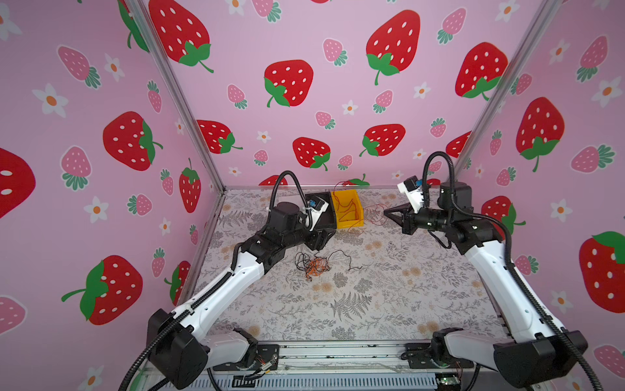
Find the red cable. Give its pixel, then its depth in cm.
(344, 206), 114.4 cm
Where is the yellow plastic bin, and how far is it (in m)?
(349, 211), 1.102 m
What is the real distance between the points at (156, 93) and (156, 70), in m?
0.077
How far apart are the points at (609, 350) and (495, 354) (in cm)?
36.8
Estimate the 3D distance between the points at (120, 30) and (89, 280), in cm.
67.7
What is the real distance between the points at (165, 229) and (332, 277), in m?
0.628
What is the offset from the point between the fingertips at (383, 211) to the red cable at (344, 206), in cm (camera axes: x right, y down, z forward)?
-7.9, -2.2, 43.0
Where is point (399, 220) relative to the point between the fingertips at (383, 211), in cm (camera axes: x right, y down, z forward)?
3.8, 2.3, -2.8
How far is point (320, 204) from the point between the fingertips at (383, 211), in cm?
20.6
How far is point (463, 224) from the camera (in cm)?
52.0
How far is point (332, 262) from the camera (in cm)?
96.7
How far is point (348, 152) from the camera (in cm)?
111.9
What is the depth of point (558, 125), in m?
0.676
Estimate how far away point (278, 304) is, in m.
0.866
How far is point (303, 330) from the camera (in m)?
0.808
